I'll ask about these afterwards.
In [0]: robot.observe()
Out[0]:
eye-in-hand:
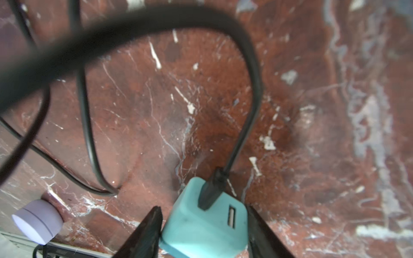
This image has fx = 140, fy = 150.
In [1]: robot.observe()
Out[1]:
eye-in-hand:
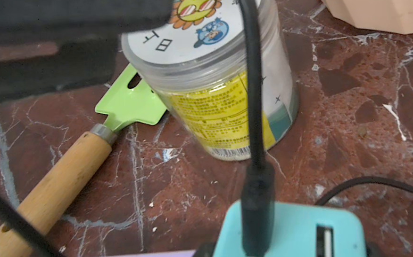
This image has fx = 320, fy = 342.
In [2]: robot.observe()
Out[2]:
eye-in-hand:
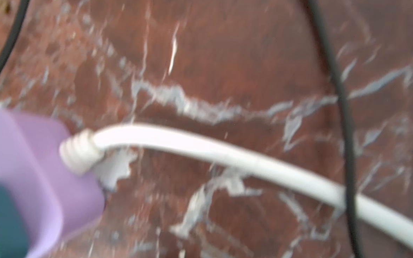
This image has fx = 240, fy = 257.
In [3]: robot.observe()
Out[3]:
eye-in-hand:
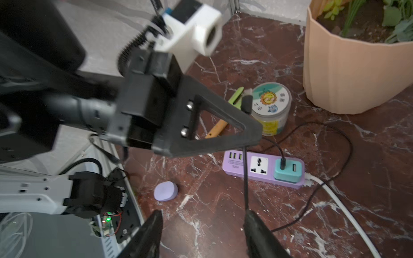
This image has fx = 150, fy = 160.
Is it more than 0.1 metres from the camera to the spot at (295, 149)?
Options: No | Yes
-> Yes
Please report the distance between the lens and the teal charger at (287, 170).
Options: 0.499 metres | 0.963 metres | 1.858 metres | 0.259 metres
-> 0.259 metres
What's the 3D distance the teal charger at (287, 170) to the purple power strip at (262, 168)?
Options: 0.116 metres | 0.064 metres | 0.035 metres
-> 0.064 metres
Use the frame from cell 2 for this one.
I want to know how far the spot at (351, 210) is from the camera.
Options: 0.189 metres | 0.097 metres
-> 0.097 metres
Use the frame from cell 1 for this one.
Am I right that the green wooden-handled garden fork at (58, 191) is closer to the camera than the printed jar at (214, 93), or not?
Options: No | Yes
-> No
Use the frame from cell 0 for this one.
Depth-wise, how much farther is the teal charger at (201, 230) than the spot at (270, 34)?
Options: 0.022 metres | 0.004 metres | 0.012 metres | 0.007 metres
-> 0.022 metres
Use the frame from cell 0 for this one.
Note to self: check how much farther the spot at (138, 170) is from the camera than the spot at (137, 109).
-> 0.025 metres.
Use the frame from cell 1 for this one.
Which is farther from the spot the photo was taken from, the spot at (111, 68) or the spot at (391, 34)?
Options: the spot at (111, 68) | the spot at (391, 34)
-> the spot at (391, 34)
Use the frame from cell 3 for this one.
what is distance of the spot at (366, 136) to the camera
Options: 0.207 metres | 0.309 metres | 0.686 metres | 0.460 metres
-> 0.309 metres
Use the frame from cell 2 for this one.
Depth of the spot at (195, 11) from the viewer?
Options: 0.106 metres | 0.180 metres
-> 0.106 metres
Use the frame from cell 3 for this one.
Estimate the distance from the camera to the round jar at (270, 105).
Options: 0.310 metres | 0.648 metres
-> 0.310 metres
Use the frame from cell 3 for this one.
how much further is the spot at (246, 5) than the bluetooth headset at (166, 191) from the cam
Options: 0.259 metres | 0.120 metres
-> 0.259 metres
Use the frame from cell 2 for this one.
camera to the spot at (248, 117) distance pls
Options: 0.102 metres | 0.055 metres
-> 0.102 metres
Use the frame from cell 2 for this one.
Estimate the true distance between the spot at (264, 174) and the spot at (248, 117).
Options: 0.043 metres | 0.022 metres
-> 0.022 metres
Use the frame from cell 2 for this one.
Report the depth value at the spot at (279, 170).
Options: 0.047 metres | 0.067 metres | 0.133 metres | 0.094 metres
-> 0.094 metres
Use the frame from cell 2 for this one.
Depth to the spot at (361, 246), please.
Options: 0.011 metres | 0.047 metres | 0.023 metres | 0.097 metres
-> 0.097 metres
